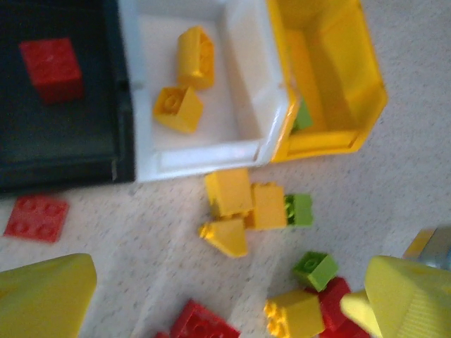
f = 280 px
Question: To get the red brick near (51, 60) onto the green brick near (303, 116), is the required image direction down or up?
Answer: down

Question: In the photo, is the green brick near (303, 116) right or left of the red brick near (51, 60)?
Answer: right

